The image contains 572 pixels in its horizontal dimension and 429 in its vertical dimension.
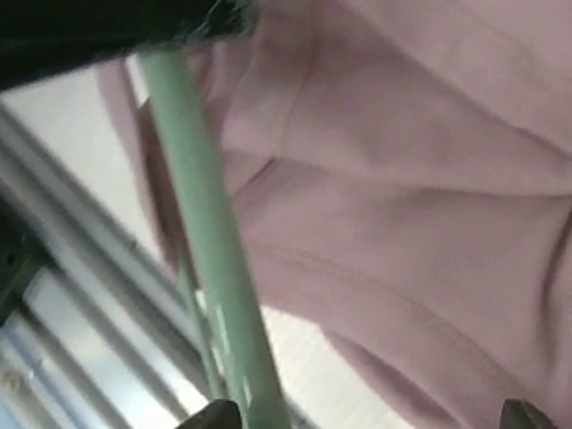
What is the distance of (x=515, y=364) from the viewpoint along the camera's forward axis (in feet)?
0.779

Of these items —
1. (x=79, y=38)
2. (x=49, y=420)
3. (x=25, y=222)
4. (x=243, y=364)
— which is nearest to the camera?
(x=243, y=364)

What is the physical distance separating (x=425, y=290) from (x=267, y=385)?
0.364ft

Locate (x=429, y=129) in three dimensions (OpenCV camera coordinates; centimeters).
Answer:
(5.1, -3.0, 25.9)

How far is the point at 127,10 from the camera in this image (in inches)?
7.31

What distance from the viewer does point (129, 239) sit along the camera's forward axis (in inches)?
14.89

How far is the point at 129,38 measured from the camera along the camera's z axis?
7.55 inches

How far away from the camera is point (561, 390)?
0.755 feet

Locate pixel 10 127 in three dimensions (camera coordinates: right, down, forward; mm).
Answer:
(-151, -46, 436)

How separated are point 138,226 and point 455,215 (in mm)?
179

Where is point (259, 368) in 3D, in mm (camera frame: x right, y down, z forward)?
(-6, 33, 157)

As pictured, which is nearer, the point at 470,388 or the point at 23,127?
the point at 470,388

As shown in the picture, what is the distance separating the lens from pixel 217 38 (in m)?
0.197

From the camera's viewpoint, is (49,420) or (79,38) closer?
(79,38)

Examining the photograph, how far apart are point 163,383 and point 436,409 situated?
15.1 centimetres

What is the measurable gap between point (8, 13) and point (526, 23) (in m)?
0.171

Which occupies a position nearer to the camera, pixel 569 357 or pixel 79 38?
pixel 79 38

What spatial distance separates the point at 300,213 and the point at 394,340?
67mm

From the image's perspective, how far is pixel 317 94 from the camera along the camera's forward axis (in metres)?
0.281

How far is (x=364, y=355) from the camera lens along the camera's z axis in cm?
26.8

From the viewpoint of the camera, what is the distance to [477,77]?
26.1cm

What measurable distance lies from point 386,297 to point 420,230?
0.027 meters

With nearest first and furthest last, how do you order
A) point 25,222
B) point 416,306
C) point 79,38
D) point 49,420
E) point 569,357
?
point 79,38, point 569,357, point 416,306, point 49,420, point 25,222
